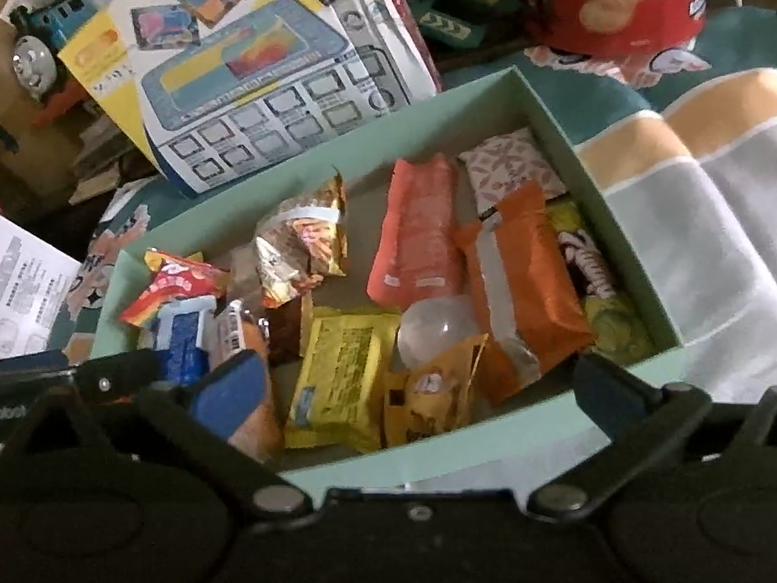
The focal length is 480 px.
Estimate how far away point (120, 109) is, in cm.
40.4
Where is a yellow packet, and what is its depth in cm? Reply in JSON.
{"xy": [336, 405], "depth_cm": 25.7}
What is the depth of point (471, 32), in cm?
45.7
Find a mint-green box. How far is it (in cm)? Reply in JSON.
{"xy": [458, 118], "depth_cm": 35.9}
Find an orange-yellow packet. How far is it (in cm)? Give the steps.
Pixel: (523, 294)
Edge pixels: (474, 306), (568, 273)
Size in pixels = √((568 - 474)² + (306 - 273)²) = 100 px
Physical size ≈ 5.4 cm
Depth = focal length × physical size / size in pixels = 480 × 5.4 / 100 = 25.9 cm
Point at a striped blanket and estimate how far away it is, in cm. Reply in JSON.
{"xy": [754, 162], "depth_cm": 26.9}
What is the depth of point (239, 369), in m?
0.111
